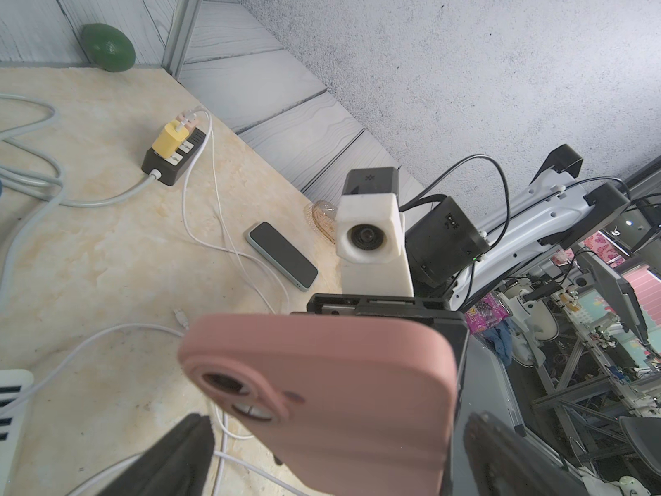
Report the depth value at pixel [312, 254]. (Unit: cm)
~58.9cm

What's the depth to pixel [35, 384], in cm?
~22.8cm

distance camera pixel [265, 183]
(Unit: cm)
~63.8cm

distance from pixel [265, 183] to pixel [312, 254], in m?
~0.192m

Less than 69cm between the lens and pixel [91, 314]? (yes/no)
yes

